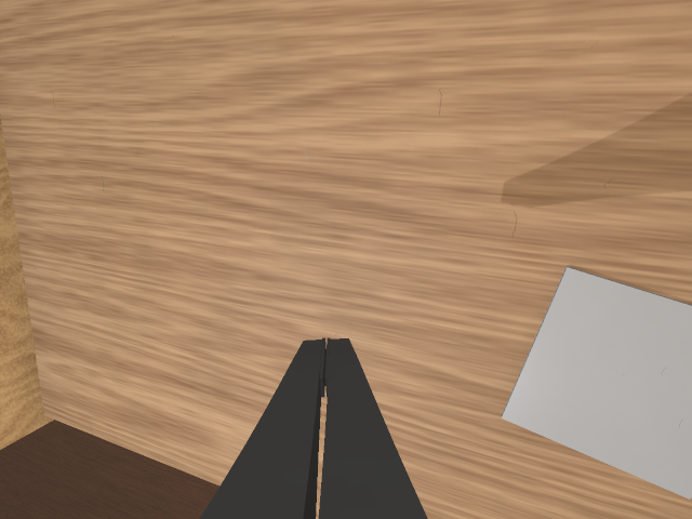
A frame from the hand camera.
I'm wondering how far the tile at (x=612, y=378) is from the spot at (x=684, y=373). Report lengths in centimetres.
I get 3.4 cm.
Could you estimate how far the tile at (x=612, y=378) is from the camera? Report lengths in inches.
Approximately 9.3 in.
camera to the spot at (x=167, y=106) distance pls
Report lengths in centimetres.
Roughly 31.6 cm.
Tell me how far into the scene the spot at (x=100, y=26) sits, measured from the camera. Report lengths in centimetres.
The depth is 32.4 cm.
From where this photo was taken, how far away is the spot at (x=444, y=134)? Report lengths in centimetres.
24.5 cm.
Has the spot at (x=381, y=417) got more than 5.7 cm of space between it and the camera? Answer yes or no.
Yes
